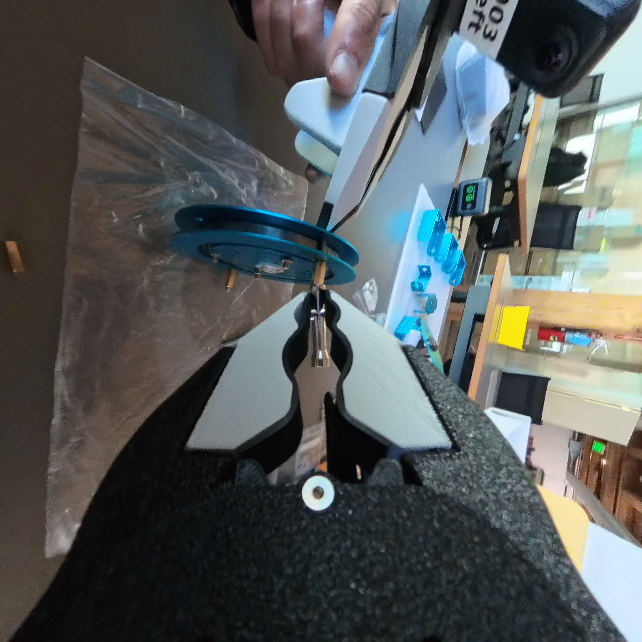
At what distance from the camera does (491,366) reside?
1.34m

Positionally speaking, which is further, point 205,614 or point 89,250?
point 89,250

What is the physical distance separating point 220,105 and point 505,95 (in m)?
0.64

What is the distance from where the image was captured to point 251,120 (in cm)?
22.4

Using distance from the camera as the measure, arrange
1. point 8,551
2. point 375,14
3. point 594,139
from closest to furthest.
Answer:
point 375,14, point 8,551, point 594,139

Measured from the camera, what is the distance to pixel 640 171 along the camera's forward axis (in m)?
3.41

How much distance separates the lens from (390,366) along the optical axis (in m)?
0.09

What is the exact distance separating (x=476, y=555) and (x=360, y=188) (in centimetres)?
14.6

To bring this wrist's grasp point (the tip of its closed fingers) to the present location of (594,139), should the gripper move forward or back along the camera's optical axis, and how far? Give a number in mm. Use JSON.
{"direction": "forward", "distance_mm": 3608}

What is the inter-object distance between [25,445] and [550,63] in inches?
14.21

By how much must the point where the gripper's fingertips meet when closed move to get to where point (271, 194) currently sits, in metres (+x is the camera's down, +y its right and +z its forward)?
(-0.101, -0.045, 0.096)

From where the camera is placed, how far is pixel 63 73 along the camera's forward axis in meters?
0.14

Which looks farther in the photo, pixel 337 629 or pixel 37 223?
pixel 37 223

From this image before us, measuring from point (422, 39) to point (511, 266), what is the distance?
4.66 m

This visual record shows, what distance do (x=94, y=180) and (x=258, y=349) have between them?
15.7cm

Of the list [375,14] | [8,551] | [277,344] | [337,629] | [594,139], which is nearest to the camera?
[337,629]

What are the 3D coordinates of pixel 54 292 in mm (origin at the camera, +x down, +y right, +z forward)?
(-16, -149, 151)

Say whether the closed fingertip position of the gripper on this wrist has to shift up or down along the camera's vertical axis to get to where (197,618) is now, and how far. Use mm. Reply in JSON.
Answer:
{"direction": "down", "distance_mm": 57}

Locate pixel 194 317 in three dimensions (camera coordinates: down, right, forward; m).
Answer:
(-0.003, -0.099, 0.211)

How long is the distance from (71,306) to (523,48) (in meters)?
0.30

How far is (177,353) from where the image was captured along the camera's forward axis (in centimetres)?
20.5

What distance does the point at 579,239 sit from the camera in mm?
3519

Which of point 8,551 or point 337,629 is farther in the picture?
point 8,551

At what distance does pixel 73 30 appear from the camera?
0.468 feet

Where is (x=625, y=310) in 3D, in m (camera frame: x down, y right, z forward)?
(-0.075, 2.156, 1.909)

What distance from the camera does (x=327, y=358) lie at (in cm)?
15.0

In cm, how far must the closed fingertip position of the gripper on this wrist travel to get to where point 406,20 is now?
12.4
